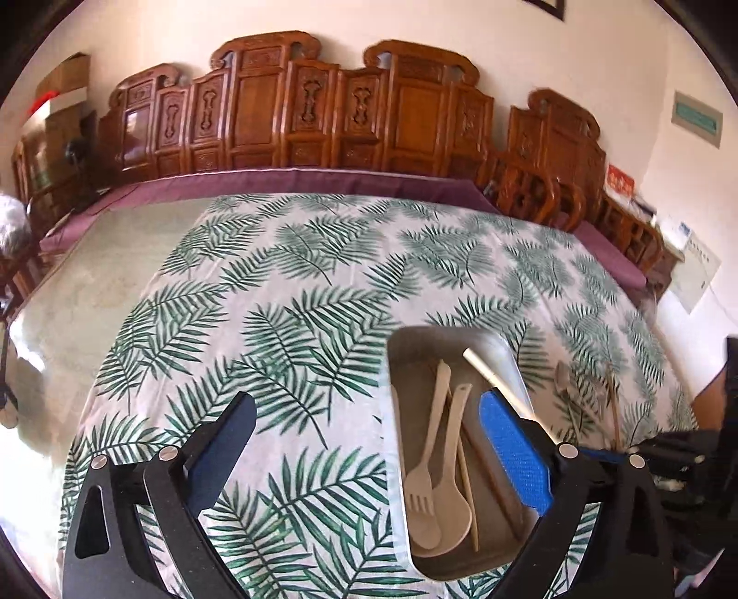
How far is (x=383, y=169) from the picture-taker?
1118 mm

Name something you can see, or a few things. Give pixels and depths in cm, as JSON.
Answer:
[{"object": "carved chairs", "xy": [295, 106], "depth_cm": 94.2}, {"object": "tablecloth", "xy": [295, 295], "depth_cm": 34.4}]

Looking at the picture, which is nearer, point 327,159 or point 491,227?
point 491,227

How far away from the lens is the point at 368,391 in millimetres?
261

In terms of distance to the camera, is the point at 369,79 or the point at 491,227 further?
the point at 369,79

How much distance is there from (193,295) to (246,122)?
1.08 metres

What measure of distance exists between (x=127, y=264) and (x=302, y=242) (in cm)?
32.3

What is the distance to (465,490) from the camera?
19.5 centimetres

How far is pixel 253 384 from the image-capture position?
0.818 feet

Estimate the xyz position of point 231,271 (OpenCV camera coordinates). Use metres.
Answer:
(-0.193, -0.059, 0.363)

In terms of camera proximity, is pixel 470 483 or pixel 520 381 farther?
pixel 520 381

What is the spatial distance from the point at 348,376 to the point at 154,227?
1.692 feet

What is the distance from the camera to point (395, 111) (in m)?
0.98

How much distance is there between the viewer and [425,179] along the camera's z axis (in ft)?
3.54

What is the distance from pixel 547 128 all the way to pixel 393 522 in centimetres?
162.0

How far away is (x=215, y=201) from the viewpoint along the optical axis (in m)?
0.53

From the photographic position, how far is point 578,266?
0.52 metres

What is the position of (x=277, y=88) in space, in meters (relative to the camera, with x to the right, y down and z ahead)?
(-0.390, -0.969, 0.885)
